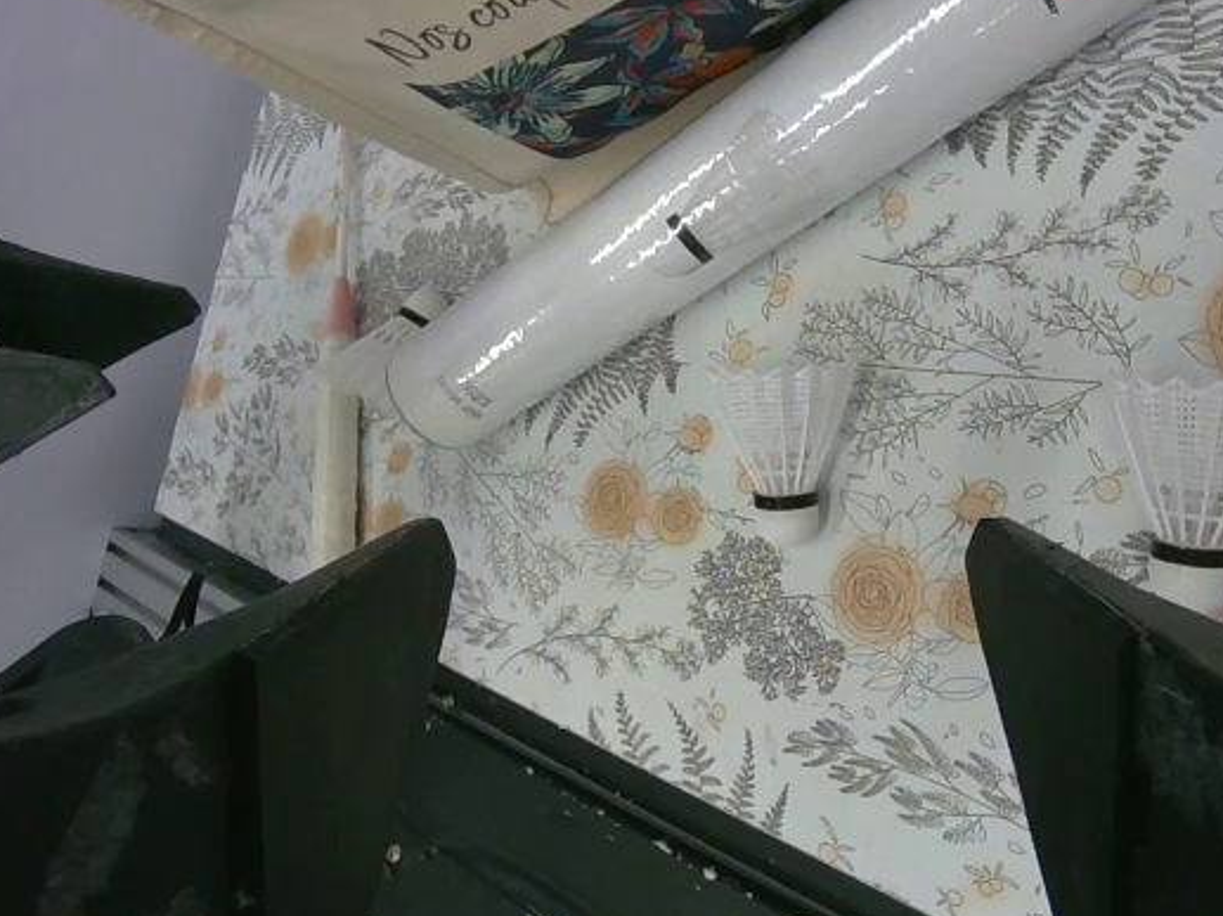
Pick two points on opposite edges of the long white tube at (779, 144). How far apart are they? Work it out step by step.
Actual size ≈ 6.0 cm
Opposite edges: (743, 88), (824, 213)
Size in the image = √((824 − 743)² + (213 − 88)²) = 149 px
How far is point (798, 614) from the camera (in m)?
0.390
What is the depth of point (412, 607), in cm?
13.3
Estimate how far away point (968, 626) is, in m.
0.349
